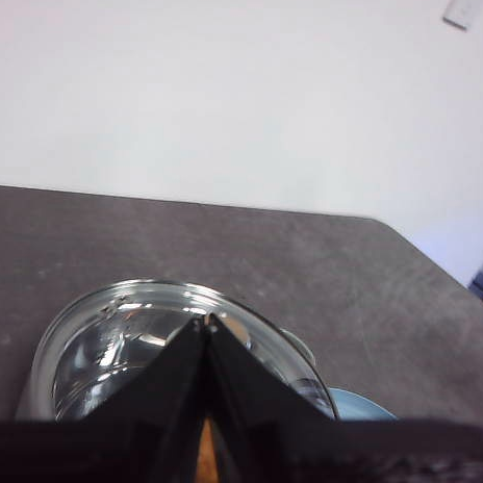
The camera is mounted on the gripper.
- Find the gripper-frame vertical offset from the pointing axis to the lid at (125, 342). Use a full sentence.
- For the arm to point straight at the lid at (125, 342), its up/down shift in the gripper's own frame is 0.155 metres down.
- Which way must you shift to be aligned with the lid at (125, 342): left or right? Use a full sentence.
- Relative to the end effector, the lid at (125, 342) falls on the left.
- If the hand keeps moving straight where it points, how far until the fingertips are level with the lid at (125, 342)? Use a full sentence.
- The forward distance from the fingertips along the gripper's axis to the lid at (125, 342) is 0.227 metres.
